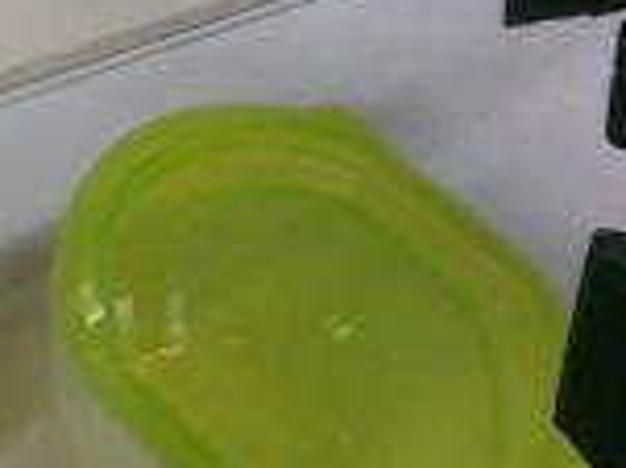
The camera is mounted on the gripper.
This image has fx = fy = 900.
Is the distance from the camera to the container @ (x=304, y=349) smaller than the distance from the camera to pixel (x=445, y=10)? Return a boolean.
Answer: True
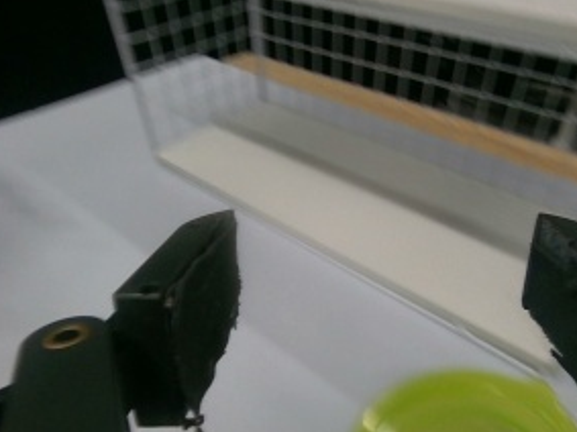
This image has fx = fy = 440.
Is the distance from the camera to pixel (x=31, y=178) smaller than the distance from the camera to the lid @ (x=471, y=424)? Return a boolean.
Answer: False
